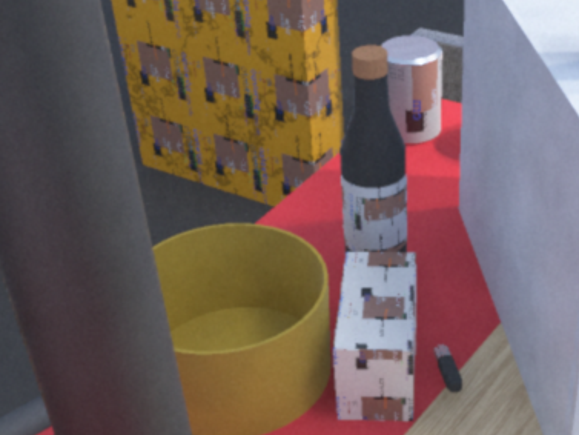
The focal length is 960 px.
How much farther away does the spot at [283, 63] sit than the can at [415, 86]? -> Roughly 1.182 metres.
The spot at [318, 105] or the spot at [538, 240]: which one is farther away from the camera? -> My answer is the spot at [318, 105].
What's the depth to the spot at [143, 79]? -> Somewhere near 2.582 metres.
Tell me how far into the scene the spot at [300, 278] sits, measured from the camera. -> 0.848 metres from the camera.
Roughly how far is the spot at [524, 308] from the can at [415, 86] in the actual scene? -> Straight line: 0.393 metres.
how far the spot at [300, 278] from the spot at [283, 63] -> They're about 1.478 metres apart.
